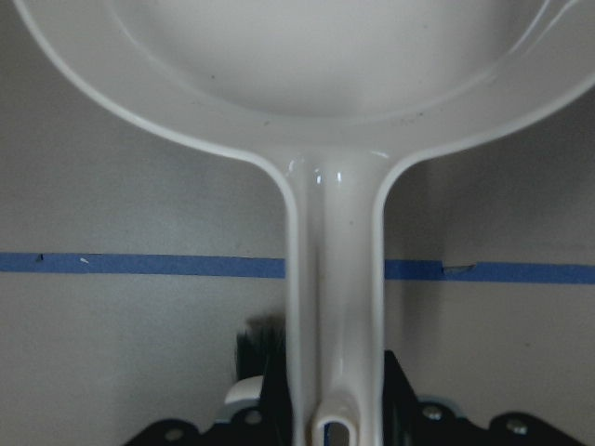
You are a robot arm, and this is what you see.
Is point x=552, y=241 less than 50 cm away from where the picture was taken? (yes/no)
yes

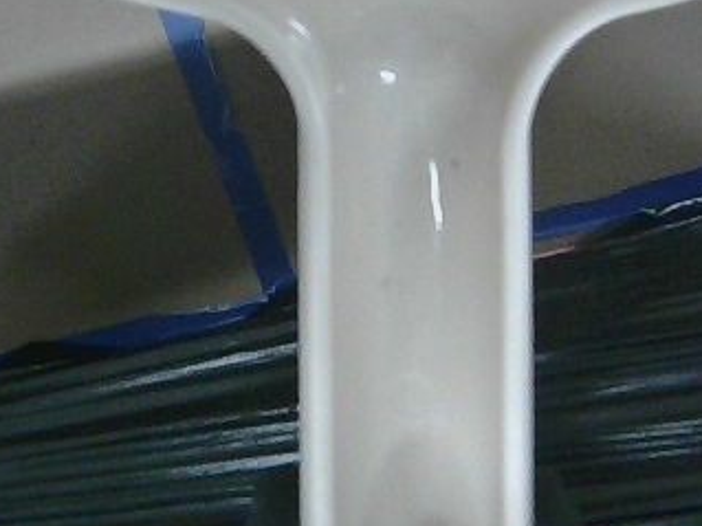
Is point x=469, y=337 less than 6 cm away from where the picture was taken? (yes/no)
no

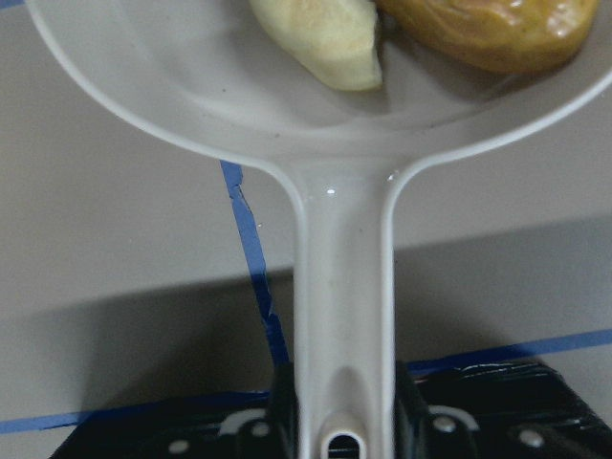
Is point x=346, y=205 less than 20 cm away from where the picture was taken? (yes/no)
yes

